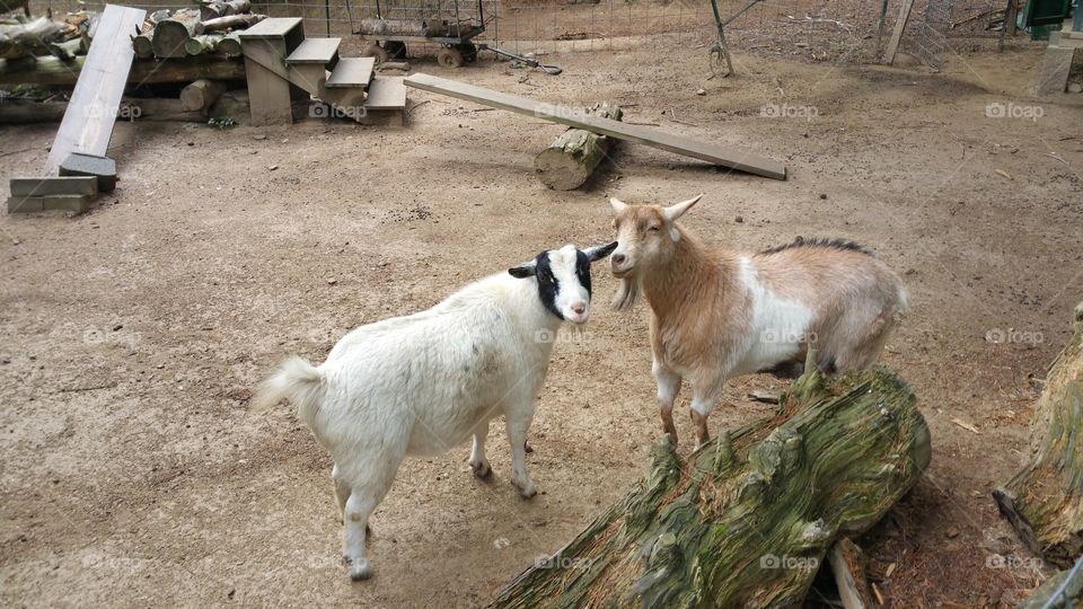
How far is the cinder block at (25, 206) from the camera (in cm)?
867.2
